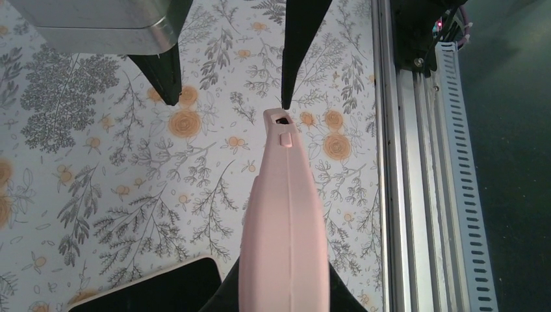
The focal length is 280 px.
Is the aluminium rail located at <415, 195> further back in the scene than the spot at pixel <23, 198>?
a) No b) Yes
b
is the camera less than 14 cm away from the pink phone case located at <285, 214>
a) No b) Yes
b
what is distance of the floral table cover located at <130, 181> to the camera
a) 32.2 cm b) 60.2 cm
a
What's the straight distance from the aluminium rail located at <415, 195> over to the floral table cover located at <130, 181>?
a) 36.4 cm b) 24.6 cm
a
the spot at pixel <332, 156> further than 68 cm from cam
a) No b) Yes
a
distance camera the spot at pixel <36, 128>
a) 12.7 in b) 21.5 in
a
